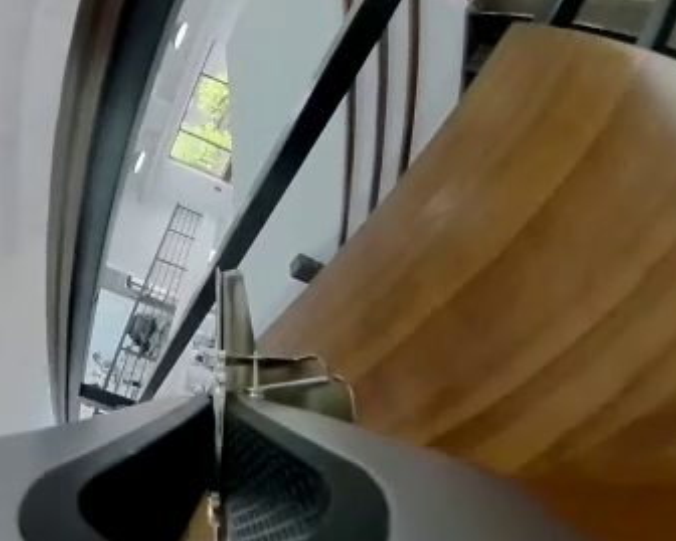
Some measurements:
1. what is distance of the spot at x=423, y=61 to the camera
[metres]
Around 1.56 m.
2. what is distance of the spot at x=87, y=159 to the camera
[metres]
Around 0.22 m.
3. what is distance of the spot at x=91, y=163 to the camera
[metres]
Around 0.23 m.
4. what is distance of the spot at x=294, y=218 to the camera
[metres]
Around 2.10 m.
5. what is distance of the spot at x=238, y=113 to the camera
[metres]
Around 1.55 m.
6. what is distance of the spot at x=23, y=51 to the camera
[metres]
Around 1.73 m.
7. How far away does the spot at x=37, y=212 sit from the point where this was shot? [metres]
Close to 3.48 m.
